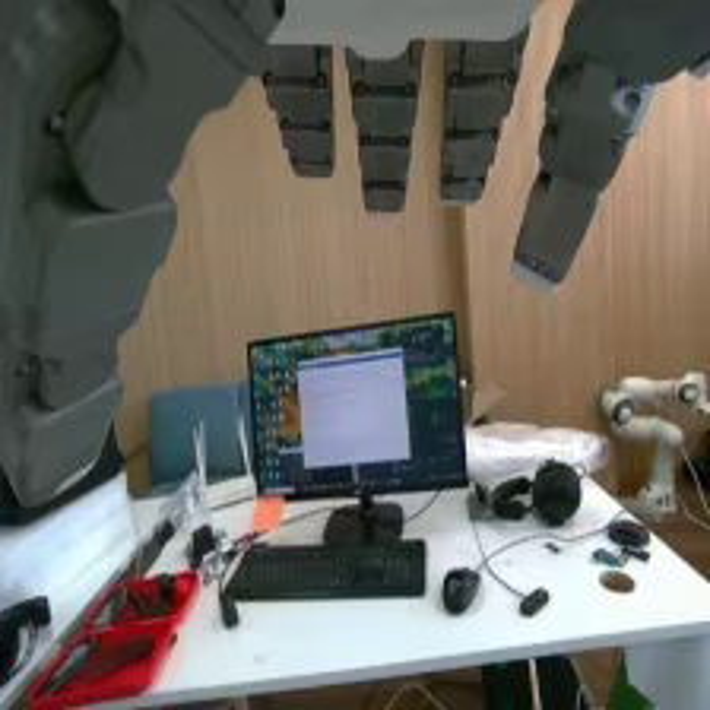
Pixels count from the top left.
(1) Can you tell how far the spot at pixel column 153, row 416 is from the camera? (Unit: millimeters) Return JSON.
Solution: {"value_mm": 2621}
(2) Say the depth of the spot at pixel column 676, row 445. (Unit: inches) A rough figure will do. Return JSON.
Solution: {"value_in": 92}
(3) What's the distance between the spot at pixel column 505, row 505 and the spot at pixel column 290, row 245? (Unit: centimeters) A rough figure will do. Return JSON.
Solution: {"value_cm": 201}
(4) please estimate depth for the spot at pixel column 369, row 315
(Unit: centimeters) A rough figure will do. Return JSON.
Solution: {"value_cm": 275}
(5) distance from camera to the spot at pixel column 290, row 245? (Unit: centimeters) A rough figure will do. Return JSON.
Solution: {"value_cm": 273}
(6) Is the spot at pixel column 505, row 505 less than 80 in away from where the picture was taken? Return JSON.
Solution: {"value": true}
